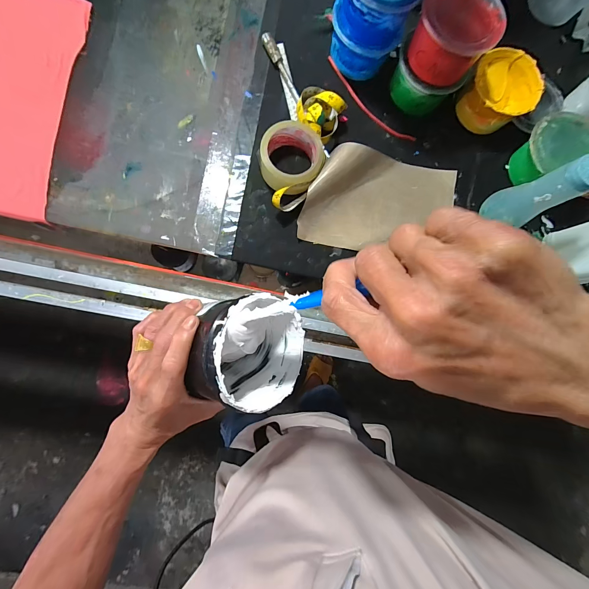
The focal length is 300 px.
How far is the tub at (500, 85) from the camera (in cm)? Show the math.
Opposite edges: (521, 49), (476, 134)
True size: about 16.5 cm
Size in the image = sqrt((521 - 476)^2 + (134 - 49)^2) = 96 px
Distance from the camera = focal length * true size / size in the image = 300 * 16.5 / 96 = 51.6 cm
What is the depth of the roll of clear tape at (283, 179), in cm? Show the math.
Opposite edges: (291, 120), (291, 194)
True size: about 11.9 cm
Size in the image = 194 - 120 = 74 px
Distance from the camera = focal length * true size / size in the image = 300 * 11.9 / 74 = 48.2 cm
